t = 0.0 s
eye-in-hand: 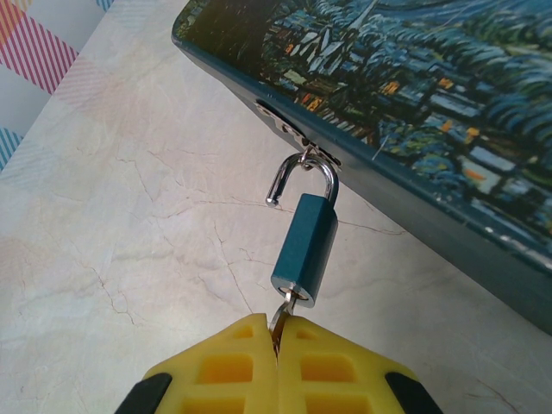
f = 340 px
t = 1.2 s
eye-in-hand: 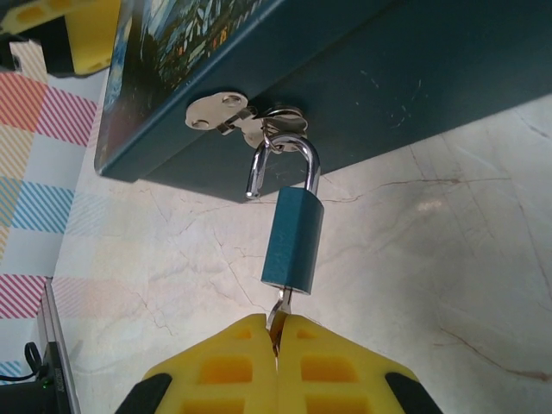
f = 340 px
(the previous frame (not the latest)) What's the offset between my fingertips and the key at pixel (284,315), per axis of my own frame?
Right 0.2 cm, up 0.8 cm, forward 0.0 cm.
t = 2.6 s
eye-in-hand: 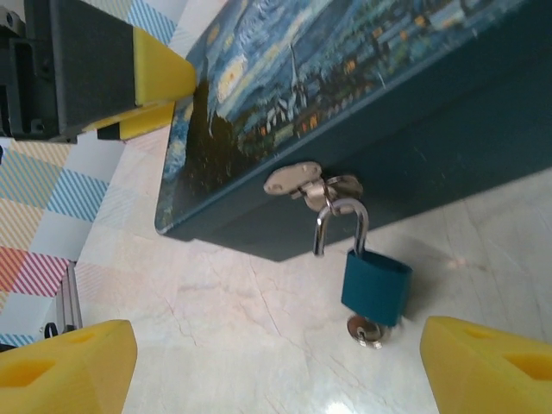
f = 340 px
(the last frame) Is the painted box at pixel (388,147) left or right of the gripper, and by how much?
Right 3.4 cm.
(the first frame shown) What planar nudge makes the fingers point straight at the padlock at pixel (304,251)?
Right 0.7 cm, up 2.3 cm.
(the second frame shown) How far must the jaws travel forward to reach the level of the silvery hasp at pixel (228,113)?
About 2.6 cm.
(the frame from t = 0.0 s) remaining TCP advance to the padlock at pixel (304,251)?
About 0.7 cm.
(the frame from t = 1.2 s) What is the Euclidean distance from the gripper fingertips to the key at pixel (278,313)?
About 0.9 cm.
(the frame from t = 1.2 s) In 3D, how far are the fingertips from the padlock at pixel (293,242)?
About 2.8 cm.
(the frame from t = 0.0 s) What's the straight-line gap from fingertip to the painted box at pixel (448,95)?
About 7.1 cm.
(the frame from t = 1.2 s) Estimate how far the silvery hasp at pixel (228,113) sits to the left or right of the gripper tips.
Left 1.3 cm.
